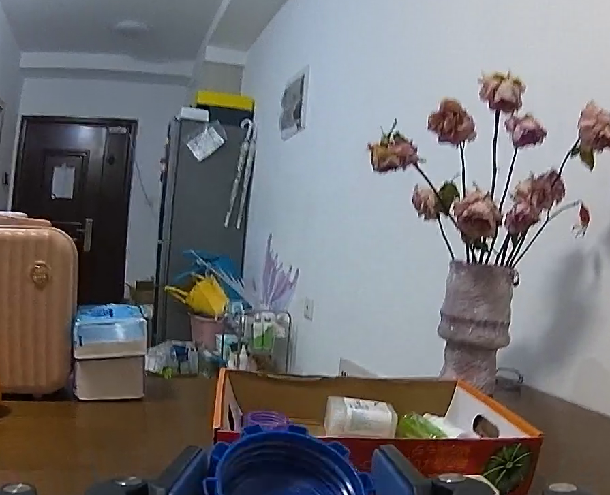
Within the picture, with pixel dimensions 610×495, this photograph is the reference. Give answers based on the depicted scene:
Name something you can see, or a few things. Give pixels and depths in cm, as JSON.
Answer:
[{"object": "cardboard box", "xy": [471, 457], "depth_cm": 43.1}, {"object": "table", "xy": [22, 464], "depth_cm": 41.5}]

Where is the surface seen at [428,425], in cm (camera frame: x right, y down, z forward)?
(15.2, 21.3, 57.8)

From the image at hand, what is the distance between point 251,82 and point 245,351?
2.164 meters

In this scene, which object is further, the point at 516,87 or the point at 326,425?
the point at 516,87

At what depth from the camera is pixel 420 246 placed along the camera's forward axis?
1.451 meters

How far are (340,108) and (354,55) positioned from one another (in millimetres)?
236

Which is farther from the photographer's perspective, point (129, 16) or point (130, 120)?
point (130, 120)

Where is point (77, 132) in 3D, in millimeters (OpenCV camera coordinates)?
(-2192, -1195, 4558)

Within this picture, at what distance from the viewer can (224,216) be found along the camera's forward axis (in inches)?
131.07

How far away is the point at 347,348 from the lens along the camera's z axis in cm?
183.5

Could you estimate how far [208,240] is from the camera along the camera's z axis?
10.799 ft

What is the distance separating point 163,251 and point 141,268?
1.729 m

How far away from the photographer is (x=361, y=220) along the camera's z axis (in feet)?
6.013

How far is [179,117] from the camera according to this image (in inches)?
126.86

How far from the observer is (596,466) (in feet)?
1.742

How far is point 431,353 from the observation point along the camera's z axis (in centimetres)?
134.0

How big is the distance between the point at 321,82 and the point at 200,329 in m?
1.582

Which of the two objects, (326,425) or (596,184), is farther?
(596,184)
